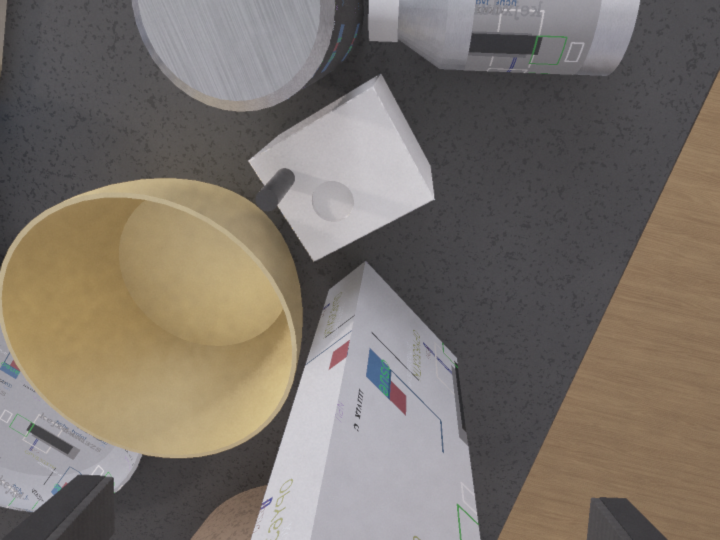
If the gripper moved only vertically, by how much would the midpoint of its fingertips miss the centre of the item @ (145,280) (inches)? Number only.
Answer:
5.1
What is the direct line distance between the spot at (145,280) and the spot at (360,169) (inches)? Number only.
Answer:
6.9
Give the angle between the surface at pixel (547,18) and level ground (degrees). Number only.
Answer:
7
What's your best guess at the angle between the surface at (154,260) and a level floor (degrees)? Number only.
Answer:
0
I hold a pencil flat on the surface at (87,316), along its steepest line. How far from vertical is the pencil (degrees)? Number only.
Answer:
15
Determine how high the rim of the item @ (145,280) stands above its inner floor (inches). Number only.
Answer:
3.2
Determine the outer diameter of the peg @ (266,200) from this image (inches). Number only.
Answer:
0.4
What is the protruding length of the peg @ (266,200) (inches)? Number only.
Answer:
1.4
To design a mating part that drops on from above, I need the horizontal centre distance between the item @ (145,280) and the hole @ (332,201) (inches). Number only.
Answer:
4.3
